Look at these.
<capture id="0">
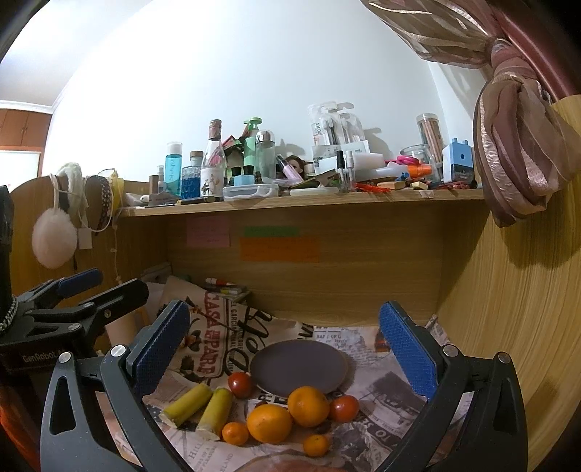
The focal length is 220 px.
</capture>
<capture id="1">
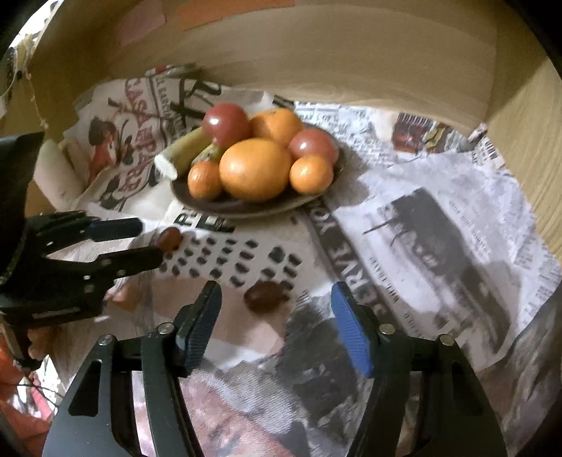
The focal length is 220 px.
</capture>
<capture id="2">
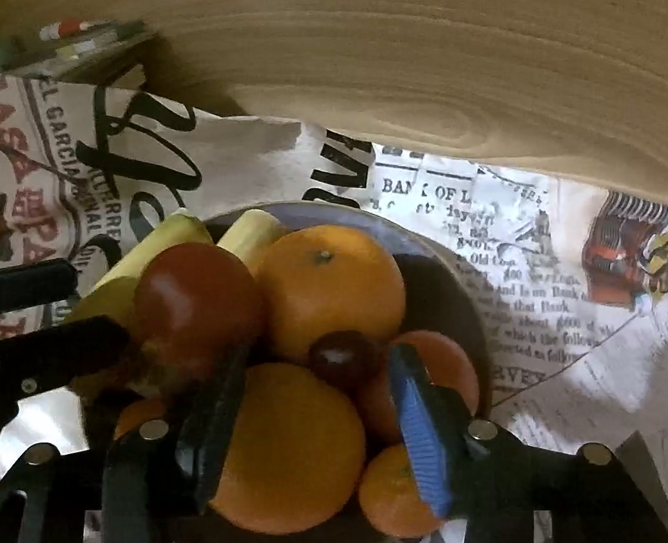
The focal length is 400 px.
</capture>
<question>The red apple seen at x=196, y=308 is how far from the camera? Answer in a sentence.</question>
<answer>Along the camera's viewing axis, the red apple seen at x=196, y=308 is 0.121m out.</answer>
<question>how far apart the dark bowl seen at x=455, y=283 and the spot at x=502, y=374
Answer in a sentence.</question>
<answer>A string stretched from the dark bowl seen at x=455, y=283 to the spot at x=502, y=374 would measure 0.053m.</answer>
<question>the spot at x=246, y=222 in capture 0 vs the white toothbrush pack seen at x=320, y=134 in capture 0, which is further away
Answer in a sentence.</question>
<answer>Seen from the camera, of the spot at x=246, y=222 in capture 0 and the white toothbrush pack seen at x=320, y=134 in capture 0 the further one is the spot at x=246, y=222 in capture 0.</answer>
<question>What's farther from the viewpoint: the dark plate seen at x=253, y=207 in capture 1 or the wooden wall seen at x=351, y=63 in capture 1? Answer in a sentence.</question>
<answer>As for the dark plate seen at x=253, y=207 in capture 1 and the wooden wall seen at x=351, y=63 in capture 1, the farther away is the wooden wall.</answer>
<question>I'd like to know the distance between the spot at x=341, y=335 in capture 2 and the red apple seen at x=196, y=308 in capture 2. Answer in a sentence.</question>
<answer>The estimated distance from the red apple seen at x=196, y=308 in capture 2 to the spot at x=341, y=335 in capture 2 is 0.050m.</answer>
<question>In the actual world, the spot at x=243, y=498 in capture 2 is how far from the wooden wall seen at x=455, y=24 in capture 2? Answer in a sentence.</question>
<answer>Taking depth into account, the spot at x=243, y=498 in capture 2 and the wooden wall seen at x=455, y=24 in capture 2 are 0.247m apart.</answer>
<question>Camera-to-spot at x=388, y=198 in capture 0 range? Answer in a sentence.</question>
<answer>The spot at x=388, y=198 in capture 0 sits 0.278m from the camera.</answer>
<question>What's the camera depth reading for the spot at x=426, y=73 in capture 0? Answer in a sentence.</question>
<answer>The spot at x=426, y=73 in capture 0 is at a depth of 0.397m.</answer>
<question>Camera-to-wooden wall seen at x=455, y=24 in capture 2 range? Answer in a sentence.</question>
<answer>From where the picture was taken, the wooden wall seen at x=455, y=24 in capture 2 is about 0.188m away.</answer>
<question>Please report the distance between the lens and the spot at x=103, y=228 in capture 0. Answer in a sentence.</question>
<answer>The range from the camera to the spot at x=103, y=228 in capture 0 is 0.379m.</answer>
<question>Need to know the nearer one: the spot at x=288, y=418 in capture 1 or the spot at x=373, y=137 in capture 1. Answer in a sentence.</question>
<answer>Between the spot at x=288, y=418 in capture 1 and the spot at x=373, y=137 in capture 1, the lens is nearest to the spot at x=288, y=418 in capture 1.</answer>
